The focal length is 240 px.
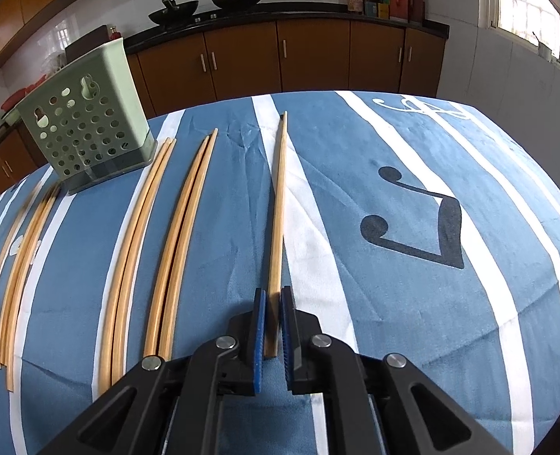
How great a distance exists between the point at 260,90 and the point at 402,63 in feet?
3.034

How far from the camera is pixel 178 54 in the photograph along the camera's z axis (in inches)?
36.56

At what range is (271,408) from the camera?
9.0cm

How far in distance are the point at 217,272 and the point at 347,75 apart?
146.5cm

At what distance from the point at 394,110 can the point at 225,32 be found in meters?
1.107

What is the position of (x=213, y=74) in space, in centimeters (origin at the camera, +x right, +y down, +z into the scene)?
(-34.7, -82.4, 106.8)

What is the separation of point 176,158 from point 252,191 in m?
0.103

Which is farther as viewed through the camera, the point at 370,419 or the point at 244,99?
the point at 244,99

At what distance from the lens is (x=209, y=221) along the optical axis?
16.5 cm

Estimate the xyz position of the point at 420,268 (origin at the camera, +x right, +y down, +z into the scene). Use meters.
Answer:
(0.089, 0.025, 0.132)

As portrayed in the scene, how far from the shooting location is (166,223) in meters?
0.167

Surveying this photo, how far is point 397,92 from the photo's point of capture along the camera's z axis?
4.195 ft

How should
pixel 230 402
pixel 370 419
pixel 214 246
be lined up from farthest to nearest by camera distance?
pixel 214 246 > pixel 230 402 > pixel 370 419

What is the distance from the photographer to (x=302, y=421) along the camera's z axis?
85 millimetres

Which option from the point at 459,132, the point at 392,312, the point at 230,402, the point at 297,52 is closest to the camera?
the point at 230,402

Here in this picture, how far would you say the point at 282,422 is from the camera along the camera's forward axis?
0.280ft

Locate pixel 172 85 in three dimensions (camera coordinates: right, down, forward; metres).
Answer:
(-0.578, -0.778, 1.055)

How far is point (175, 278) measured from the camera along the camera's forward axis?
0.133m

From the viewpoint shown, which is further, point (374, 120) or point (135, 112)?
point (374, 120)

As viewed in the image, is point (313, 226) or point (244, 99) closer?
point (313, 226)

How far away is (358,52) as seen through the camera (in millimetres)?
1062

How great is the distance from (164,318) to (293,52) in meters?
1.364

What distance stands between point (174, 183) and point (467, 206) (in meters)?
0.260
